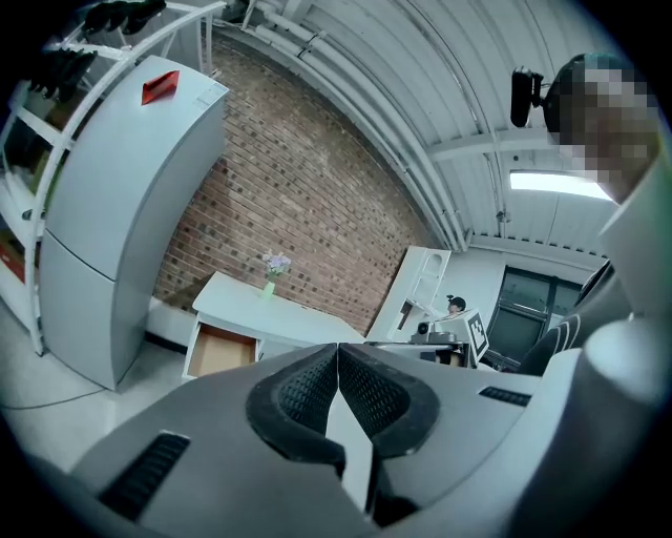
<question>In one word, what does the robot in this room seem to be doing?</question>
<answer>Unclear</answer>
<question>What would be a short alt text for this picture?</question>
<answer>Gripper's fisheye view of a brick-walled room</answer>
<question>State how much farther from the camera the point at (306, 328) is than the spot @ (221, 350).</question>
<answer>About 31.3cm</answer>
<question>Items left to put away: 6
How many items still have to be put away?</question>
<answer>6 items</answer>
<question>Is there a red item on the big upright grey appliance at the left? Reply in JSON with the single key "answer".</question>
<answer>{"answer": "yes"}</answer>
